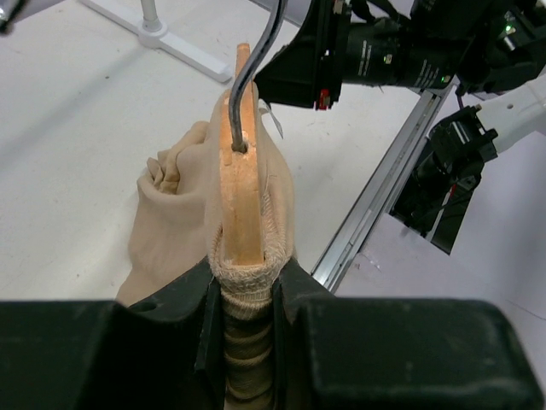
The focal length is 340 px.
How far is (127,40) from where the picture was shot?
0.643m

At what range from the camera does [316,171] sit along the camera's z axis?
56.8cm

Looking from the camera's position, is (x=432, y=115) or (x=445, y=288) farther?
(x=432, y=115)

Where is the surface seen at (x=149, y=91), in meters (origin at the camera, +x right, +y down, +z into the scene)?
(-0.207, -0.206, 0.592)

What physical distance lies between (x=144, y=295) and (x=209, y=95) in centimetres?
37.3

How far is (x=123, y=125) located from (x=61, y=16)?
303 millimetres

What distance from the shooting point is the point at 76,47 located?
0.614 meters

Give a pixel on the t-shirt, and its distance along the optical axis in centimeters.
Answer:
(173, 213), 43.1 centimeters

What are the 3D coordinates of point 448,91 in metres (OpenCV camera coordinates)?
(0.398, -0.255, 0.727)

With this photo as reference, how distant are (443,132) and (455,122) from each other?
0.020m

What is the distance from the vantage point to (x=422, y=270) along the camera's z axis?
51.3 cm

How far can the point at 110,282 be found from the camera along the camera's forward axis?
43.1 cm

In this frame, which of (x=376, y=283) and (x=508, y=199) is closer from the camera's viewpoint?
(x=376, y=283)

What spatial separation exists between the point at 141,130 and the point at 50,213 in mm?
187

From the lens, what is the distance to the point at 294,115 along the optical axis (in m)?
0.620

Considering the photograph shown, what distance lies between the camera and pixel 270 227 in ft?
0.364

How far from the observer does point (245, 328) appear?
3.94 inches

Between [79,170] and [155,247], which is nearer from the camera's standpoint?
[155,247]
